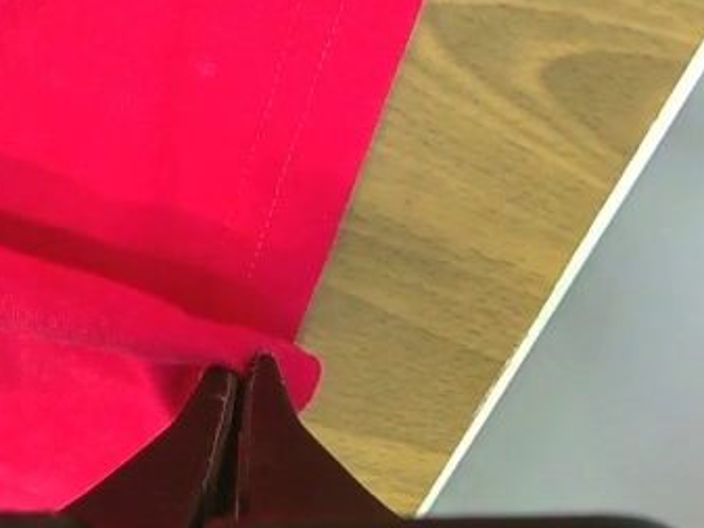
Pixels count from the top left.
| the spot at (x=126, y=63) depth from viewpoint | 5.5 in |
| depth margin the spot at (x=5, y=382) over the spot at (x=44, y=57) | 0.9 in |
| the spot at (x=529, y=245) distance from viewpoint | 7.1 in |
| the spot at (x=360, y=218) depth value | 6.5 in |
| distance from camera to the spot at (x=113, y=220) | 5.9 in |
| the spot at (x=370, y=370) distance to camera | 7.2 in |
